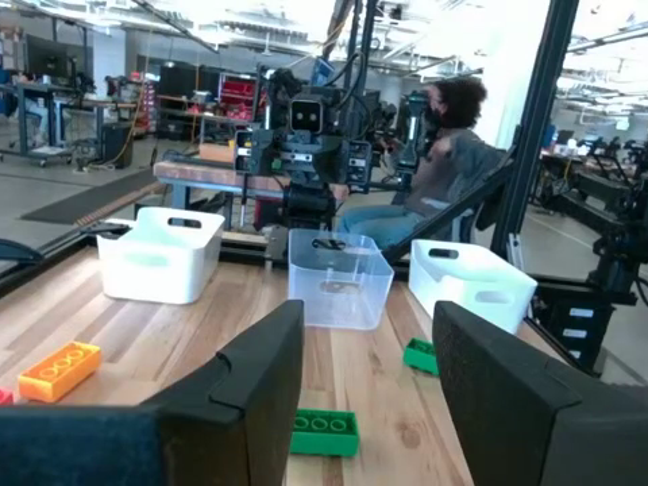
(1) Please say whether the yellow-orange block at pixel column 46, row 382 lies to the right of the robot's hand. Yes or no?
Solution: no
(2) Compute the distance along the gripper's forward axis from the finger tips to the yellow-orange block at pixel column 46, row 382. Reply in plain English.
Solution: The approach-axis offset between the TCP and the yellow-orange block at pixel column 46, row 382 is 0.206 metres.
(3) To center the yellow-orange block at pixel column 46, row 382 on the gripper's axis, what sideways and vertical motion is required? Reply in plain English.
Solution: In the tool frame, pointing the fingers straight at the yellow-orange block at pixel column 46, row 382 calls for a shift of 0.254 metres to the left and 0.176 metres down.
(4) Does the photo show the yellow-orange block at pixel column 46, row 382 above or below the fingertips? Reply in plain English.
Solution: In the photo, the yellow-orange block at pixel column 46, row 382 is below the fingertips.
